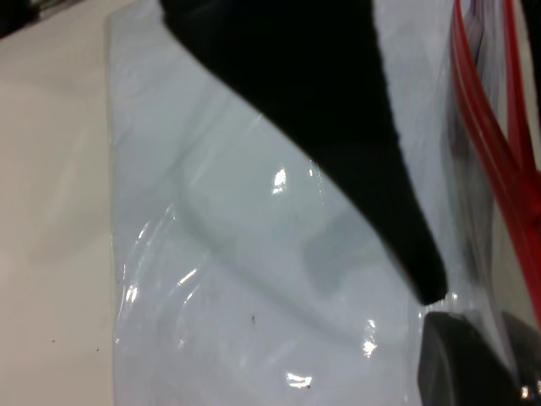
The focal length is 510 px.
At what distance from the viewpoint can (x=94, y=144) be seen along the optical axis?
0.304 meters

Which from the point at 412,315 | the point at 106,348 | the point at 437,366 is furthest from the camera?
the point at 106,348

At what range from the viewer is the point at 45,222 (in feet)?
0.966

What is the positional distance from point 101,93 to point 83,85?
17mm

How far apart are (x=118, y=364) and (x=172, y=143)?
11.9cm

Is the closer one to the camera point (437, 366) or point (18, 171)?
point (437, 366)

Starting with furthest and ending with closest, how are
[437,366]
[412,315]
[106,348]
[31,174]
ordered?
[31,174] > [106,348] > [412,315] > [437,366]

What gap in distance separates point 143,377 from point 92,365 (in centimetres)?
2.8

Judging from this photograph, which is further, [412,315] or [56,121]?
[56,121]

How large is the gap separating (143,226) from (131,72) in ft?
0.345

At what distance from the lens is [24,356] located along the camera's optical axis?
0.867ft

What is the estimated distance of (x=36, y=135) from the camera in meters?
0.325

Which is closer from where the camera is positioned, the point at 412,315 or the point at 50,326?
the point at 412,315

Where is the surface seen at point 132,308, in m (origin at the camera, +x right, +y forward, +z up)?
(-0.066, 0.254, -0.050)

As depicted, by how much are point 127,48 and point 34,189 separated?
0.104 metres

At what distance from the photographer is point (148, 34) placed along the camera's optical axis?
325 millimetres

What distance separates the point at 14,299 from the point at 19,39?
0.638ft

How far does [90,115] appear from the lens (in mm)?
314

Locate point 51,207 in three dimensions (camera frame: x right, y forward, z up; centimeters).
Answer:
(-12.3, 29.7, 0.0)

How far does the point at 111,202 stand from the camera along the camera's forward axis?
284mm

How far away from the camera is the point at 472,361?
99 mm

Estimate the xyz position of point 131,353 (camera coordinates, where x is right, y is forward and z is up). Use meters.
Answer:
(-0.064, 0.246, -0.069)

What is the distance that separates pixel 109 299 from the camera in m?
0.261
